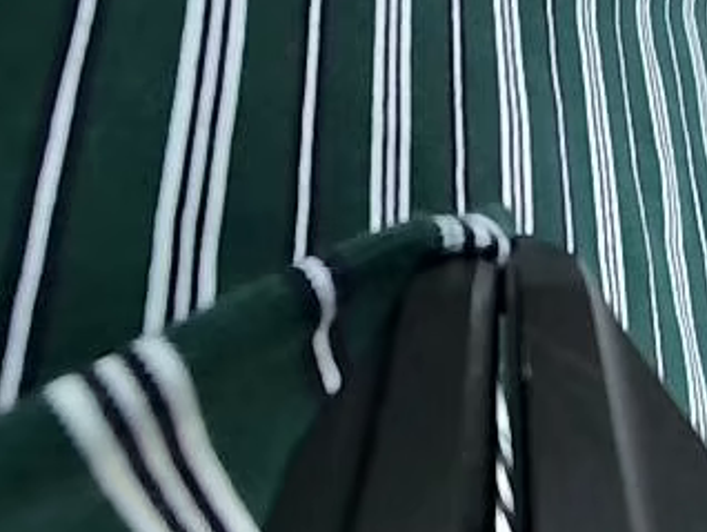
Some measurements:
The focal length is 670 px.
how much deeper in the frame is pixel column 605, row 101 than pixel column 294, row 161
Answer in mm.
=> about 80mm
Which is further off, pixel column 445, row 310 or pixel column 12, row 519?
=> pixel column 12, row 519
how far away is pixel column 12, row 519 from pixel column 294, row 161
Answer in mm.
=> about 81mm
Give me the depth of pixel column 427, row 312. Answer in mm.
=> about 74mm
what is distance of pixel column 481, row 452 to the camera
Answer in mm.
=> about 61mm
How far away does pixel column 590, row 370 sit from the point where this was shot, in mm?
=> about 64mm
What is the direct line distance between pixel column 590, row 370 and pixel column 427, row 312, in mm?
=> about 18mm
